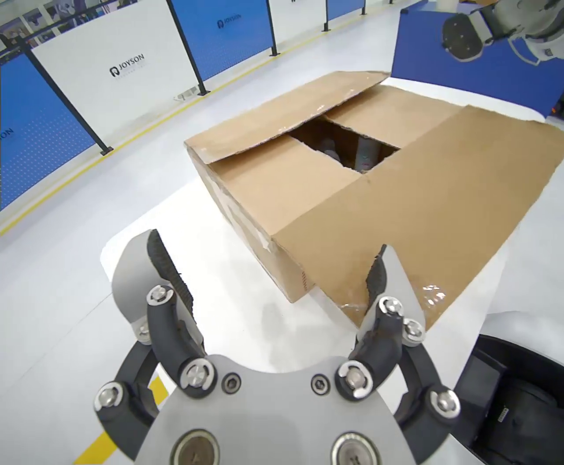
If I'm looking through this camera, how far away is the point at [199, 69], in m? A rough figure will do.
2.57 m
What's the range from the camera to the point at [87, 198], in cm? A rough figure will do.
177 cm
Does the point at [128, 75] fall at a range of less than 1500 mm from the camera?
no
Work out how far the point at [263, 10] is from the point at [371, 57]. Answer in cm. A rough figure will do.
166 cm
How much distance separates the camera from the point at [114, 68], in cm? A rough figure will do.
197 cm
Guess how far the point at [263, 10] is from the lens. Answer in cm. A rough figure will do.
276 cm
